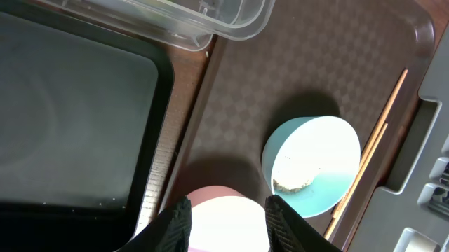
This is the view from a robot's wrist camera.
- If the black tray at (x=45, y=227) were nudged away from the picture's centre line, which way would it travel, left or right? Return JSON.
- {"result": "left"}
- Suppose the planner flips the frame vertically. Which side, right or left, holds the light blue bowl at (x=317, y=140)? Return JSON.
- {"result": "right"}
